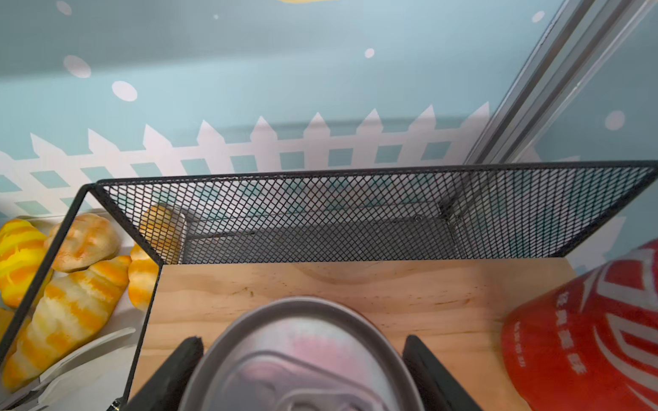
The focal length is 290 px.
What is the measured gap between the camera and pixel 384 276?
7.93 inches

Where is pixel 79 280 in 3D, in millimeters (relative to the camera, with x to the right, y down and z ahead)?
(-286, 81, 304)

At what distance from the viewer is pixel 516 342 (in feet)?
0.549

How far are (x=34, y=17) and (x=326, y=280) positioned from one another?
0.286 meters

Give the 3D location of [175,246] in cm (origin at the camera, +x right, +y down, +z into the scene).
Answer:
(-19.9, 4.9, 35.3)

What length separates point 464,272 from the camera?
207mm

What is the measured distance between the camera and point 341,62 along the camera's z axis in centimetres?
25.9

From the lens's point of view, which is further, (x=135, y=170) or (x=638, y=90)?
(x=135, y=170)

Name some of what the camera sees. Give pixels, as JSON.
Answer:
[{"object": "can", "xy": [299, 392]}]

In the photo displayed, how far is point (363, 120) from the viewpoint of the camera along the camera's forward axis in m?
0.318

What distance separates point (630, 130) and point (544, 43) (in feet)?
0.303

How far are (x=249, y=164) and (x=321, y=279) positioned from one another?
0.666 ft

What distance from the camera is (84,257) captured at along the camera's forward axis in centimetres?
32.4

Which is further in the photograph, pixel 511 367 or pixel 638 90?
pixel 638 90

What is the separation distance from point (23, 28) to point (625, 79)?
0.467m

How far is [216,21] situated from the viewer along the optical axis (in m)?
0.214

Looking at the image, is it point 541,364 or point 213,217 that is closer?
point 541,364

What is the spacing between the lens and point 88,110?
0.257 meters
